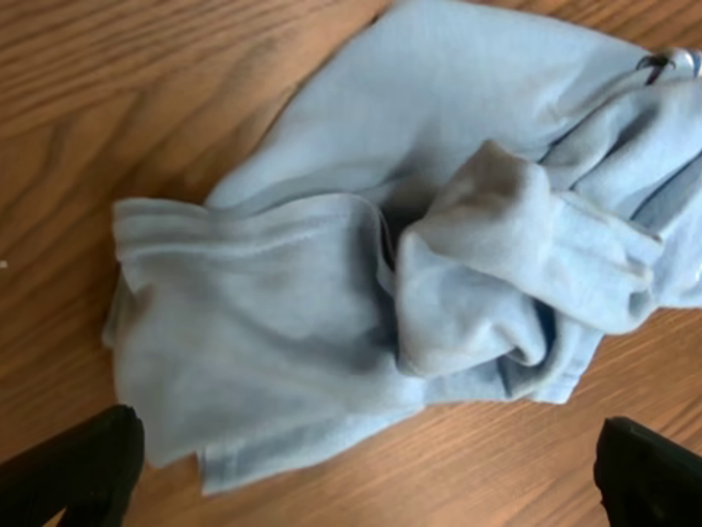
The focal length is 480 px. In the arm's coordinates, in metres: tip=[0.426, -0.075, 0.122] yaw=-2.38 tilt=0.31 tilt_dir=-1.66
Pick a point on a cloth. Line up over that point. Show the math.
Cloth: pixel (509, 188)
Spot straight below the gripper: (308, 283)
Error right in the image ≈ 0.061 m
Error up in the image ≈ 0.043 m
Image right, in the arm's axes = (cos(yaw), sin(yaw)) = (cos(-2.38), sin(-2.38)) = (-0.724, -0.690)
Image up, in the arm's axes = (-sin(yaw), cos(yaw)) = (0.690, -0.724)
Move = error right × image right + error up × image up = 0.061 × (-0.724, -0.690) + 0.043 × (0.690, -0.724) = (-0.014, -0.073) m
Target = tip + move = (0.426, -0.075) + (-0.014, -0.073) = (0.412, -0.148) m
Length of the move = √((-0.014)² + (-0.073)²) = 0.074 m
Lined up already (within 0.02 m)? 0.074 ≥ 0.02, so no
